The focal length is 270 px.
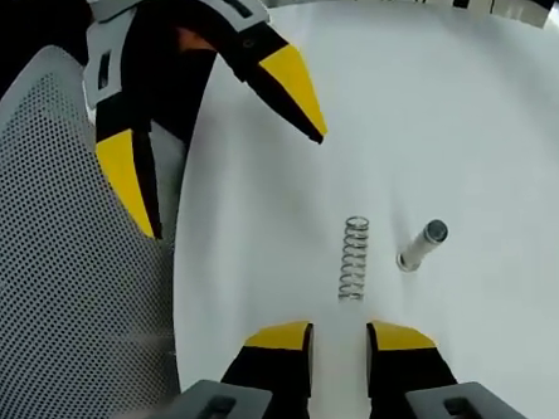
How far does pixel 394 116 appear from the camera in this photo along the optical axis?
0.210 metres

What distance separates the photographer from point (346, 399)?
0.130 m

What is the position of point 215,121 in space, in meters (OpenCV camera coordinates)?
(-0.065, -0.086, 0.249)

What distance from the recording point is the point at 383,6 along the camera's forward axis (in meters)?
0.311

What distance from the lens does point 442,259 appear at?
0.499 ft

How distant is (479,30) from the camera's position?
260 millimetres

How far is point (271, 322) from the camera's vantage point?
6.36 inches

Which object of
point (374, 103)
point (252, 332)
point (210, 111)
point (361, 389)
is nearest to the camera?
point (361, 389)

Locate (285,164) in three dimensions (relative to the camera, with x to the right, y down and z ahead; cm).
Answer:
(0.4, -3.6, 21.0)

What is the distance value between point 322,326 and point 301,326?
2.28 inches

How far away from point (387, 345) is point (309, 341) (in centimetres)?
2.9

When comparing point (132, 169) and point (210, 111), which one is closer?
point (132, 169)

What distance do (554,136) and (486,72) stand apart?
0.115 metres

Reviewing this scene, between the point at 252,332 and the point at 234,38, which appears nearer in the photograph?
the point at 234,38

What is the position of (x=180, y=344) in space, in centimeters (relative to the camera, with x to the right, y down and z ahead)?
(-7.6, 9.5, 16.7)

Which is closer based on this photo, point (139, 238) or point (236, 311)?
point (236, 311)

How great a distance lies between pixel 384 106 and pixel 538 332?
235 millimetres

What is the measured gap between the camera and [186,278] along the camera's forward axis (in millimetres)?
187

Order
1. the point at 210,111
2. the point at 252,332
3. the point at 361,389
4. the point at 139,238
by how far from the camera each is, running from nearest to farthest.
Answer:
1. the point at 361,389
2. the point at 252,332
3. the point at 139,238
4. the point at 210,111

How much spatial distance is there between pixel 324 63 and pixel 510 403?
358mm

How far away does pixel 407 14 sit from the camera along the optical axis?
293 millimetres

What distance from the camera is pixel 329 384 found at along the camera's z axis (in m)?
0.137

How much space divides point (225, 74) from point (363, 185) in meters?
0.212
